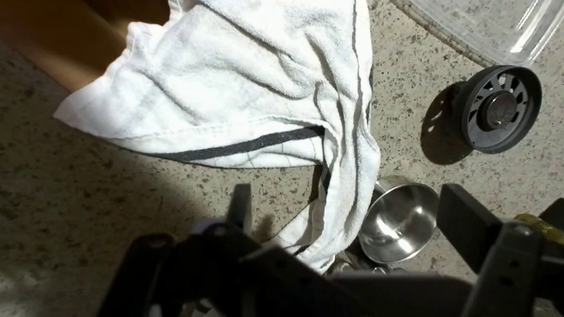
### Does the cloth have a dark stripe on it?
Yes, it does.

### Seen from the camera, which is farther off, point (20,82) or point (462,116)? Tell me briefly.
I'd go with point (462,116).

### What distance is the towel at (258,77) from the camera at (meters)? Tell me briefly.
0.339 meters.

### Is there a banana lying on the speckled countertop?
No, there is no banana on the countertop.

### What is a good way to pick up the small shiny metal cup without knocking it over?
Grip it gently by the rim.

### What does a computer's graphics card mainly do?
It mainly produces the images that are shown on the screen.

### How much distance separates the camera from point (55,235) (meters)? Tell me briefly.
Roughly 0.348 meters.

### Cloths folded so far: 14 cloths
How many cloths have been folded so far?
So far, 14 cloths have been folded.

